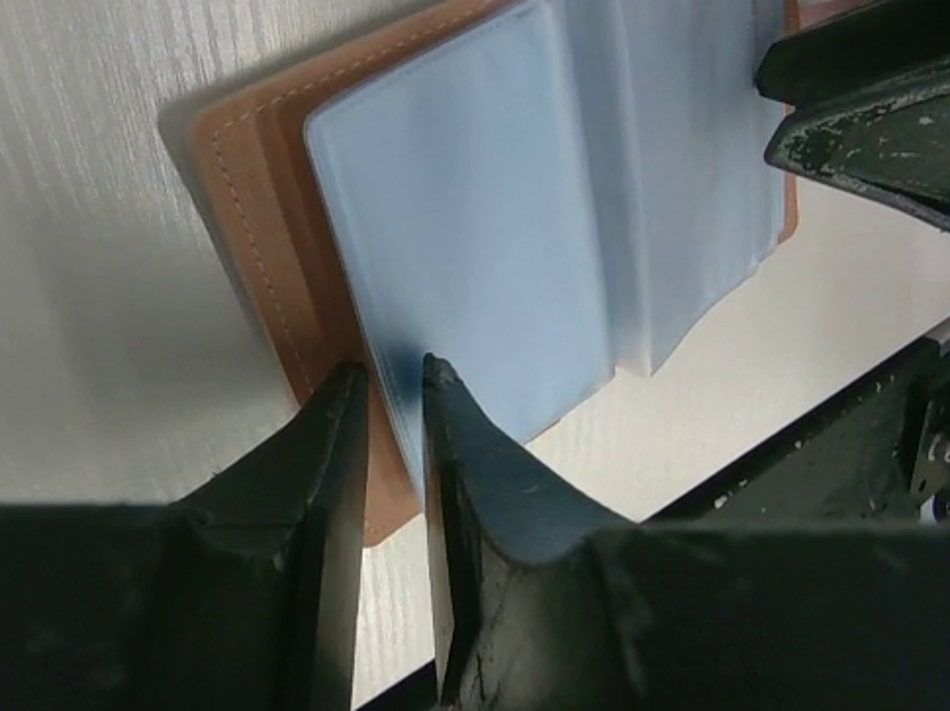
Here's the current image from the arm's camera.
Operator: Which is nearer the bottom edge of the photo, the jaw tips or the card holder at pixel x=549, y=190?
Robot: The jaw tips.
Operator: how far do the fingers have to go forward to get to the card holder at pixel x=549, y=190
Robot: 3.4 cm.
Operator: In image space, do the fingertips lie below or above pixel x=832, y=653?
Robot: Above.
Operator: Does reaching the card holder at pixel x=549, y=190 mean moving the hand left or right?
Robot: Right.
